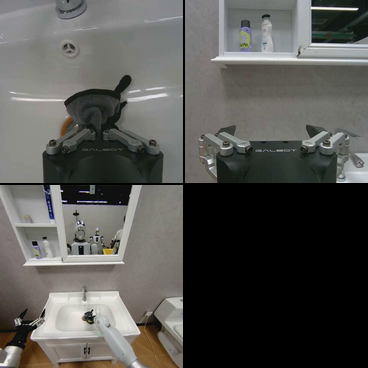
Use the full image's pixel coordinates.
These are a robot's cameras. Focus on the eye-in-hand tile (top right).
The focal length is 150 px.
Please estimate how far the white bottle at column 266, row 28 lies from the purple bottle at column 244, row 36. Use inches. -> Around 3.4 inches, point to point.
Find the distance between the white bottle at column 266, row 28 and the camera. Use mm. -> Approximately 547 millimeters.
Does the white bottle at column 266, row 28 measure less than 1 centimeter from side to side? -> No.
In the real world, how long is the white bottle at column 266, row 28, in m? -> 0.139 meters end to end.
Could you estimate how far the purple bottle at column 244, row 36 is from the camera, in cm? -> 53.5 centimeters from the camera.
